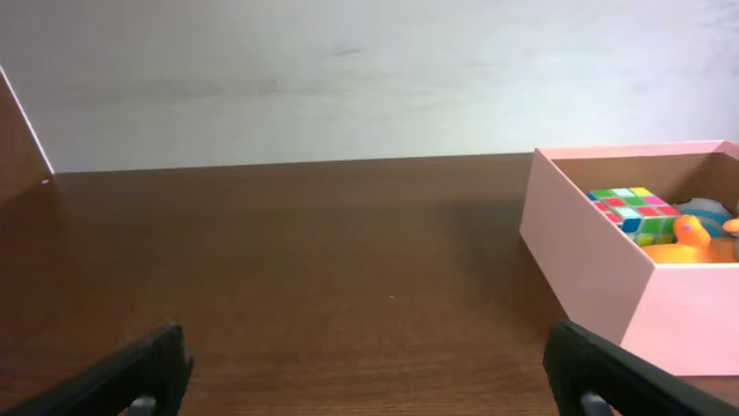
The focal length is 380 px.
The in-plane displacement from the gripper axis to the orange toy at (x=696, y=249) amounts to 0.247m right and 0.078m down.
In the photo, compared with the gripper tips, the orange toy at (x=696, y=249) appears higher.
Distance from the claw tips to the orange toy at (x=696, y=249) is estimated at 0.310m.
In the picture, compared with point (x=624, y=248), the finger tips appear lower.
